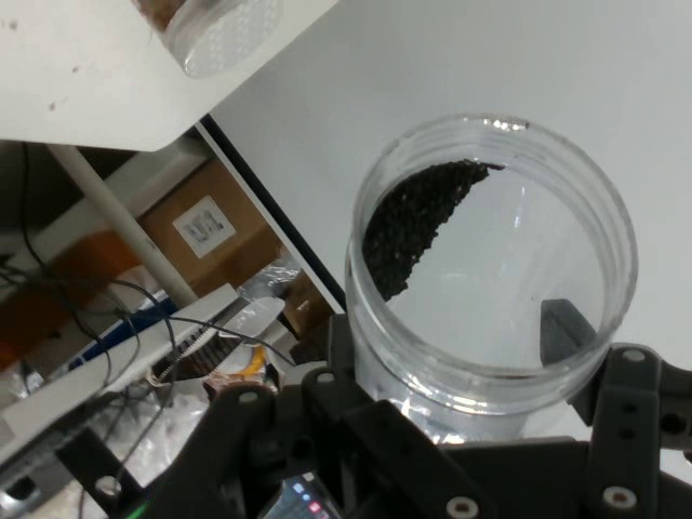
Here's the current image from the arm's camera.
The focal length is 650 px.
Please report the distance between the lens and the spot at (129, 295).
around 49.4 inches
distance from camera to the spot at (283, 103)?
around 43.8 inches
quick q: the spot at (347, 175) farther from cam than the spot at (108, 146)? Reply YES or NO.
YES
Compare the depth of the spot at (315, 469) and the spot at (164, 65). Which is farther?
the spot at (164, 65)
Can you tell how far the spot at (275, 148) is from the camera?
around 44.9 inches
How far does the spot at (315, 469) sit from the spot at (283, 103)?
around 40.3 inches
